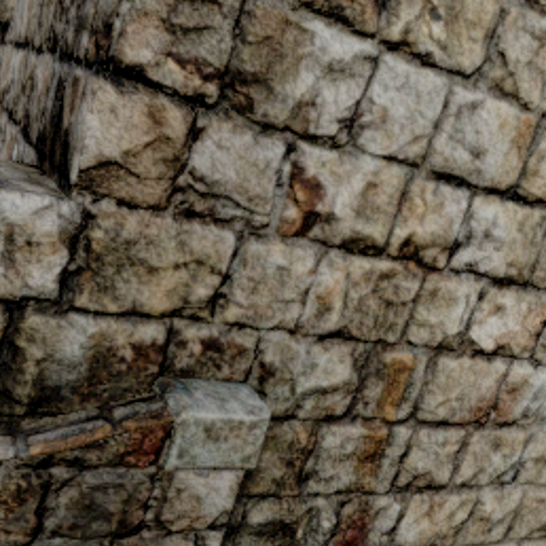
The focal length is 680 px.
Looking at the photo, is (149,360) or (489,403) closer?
(149,360)

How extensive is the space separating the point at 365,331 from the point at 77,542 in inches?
66.0

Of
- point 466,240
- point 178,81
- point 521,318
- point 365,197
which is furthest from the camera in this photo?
point 521,318

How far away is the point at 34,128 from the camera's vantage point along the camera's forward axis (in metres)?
3.68

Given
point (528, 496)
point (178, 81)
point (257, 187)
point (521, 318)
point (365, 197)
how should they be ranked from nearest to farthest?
1. point (178, 81)
2. point (257, 187)
3. point (365, 197)
4. point (521, 318)
5. point (528, 496)

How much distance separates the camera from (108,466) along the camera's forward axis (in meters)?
2.74

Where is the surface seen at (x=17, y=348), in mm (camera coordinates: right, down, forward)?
(-1002, 296, 2758)

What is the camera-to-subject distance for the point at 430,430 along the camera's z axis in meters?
4.06

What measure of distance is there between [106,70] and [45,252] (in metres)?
0.73

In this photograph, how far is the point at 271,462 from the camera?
11.7ft

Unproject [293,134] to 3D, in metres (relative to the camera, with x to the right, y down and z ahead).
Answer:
(0.10, -0.61, 2.97)

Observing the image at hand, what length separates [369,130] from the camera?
3.13 metres

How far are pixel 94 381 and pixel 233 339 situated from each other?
2.13 feet

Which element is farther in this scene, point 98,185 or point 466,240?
point 466,240

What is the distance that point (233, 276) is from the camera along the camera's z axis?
308 centimetres

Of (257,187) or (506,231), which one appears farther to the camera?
(506,231)

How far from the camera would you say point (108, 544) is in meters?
2.87

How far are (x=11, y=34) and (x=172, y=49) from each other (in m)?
3.65

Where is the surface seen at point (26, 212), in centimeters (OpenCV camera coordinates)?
(-91, -23, 260)

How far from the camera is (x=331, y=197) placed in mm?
3169

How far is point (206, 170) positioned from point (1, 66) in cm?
395

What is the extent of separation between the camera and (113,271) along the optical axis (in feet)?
9.26

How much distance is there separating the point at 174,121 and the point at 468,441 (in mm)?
2806
